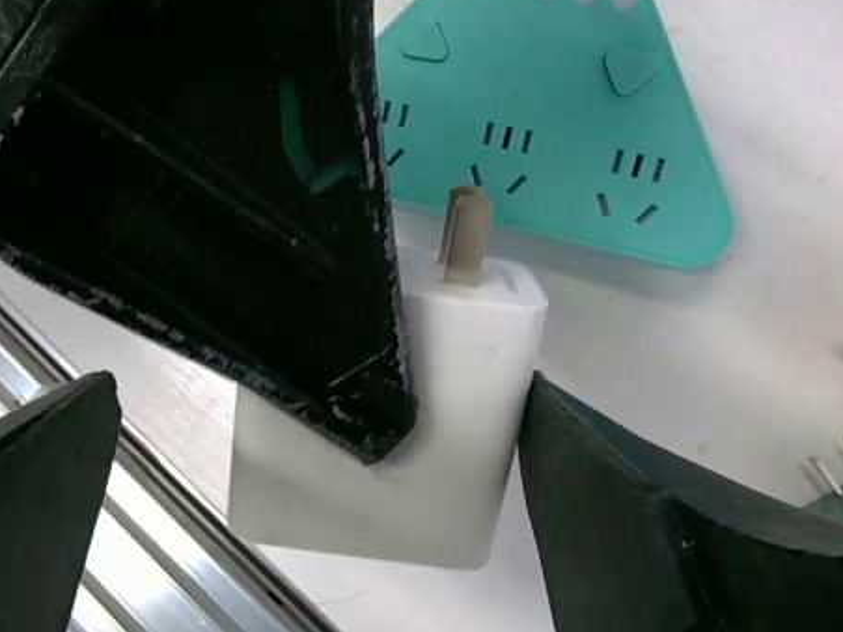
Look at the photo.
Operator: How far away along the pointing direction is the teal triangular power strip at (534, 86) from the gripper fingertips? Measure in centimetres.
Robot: Around 12.4 centimetres forward.
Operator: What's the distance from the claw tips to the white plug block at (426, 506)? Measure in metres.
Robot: Something like 0.032 metres.
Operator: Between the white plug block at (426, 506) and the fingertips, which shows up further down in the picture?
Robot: In the picture, the white plug block at (426, 506) appears further down.
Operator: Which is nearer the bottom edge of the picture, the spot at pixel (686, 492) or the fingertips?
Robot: The spot at pixel (686, 492) is closer to the bottom edge than the fingertips.
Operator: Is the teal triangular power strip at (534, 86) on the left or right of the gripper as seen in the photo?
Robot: Right.
